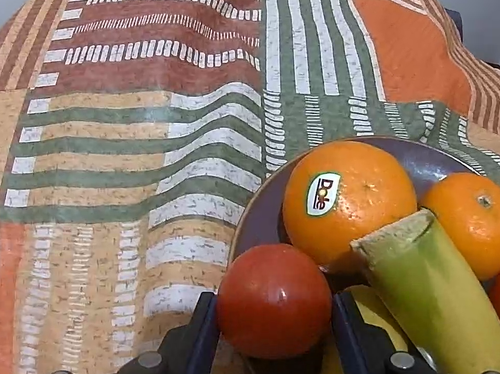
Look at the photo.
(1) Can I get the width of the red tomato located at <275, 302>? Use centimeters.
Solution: 4.2 cm
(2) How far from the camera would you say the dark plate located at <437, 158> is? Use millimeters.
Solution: 193 mm
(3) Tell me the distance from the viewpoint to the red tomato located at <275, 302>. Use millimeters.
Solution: 103 mm
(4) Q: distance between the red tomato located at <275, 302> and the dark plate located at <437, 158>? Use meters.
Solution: 0.157 m
